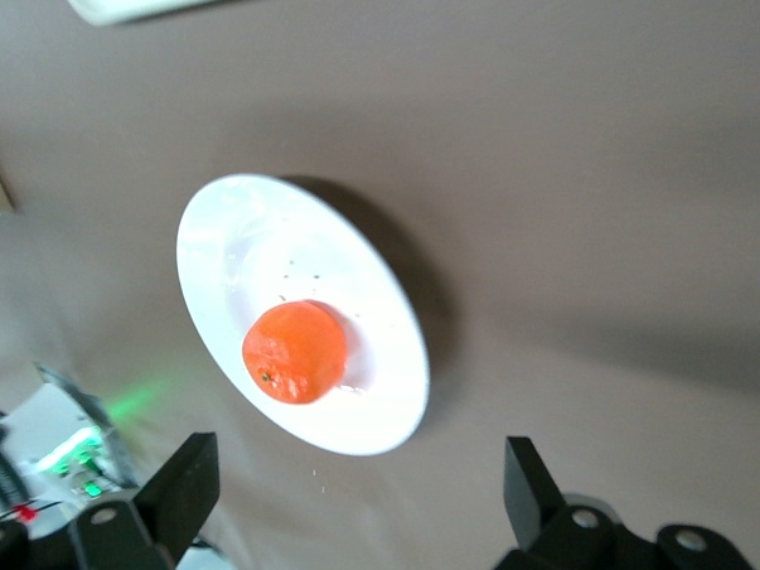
Prompt: From where the fingers are now, what move reaches the white plate @ x=261, y=245? Give all three directions. (in centimetres) Count right and down and forward as positive.
Response: [-8.6, -5.5, +20.0]

Prompt: Fingertips to the orange @ x=295, y=346: how far in centimetres?
Response: 16.8

